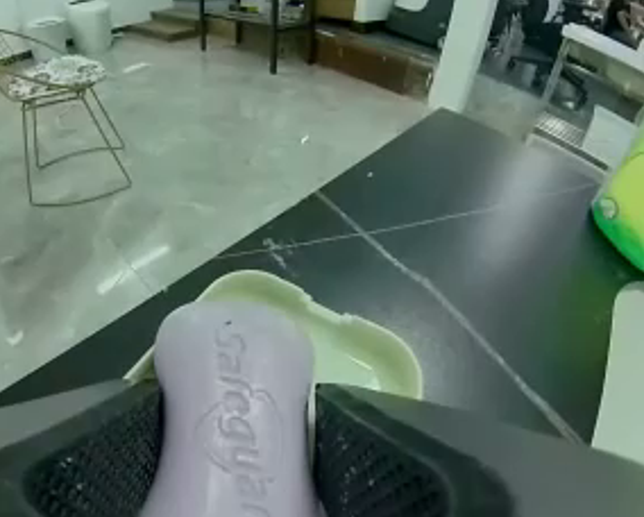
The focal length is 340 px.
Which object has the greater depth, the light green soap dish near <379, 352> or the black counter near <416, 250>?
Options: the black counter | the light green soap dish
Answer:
the black counter
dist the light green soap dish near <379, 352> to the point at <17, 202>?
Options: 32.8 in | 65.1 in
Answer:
65.1 in
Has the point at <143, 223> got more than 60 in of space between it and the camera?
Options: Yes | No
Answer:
No
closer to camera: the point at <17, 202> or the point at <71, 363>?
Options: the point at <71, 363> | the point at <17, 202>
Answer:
the point at <71, 363>
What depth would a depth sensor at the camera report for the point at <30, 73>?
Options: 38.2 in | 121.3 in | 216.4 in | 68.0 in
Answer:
38.2 in
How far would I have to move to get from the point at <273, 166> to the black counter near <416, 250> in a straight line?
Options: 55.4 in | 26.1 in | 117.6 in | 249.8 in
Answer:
55.4 in
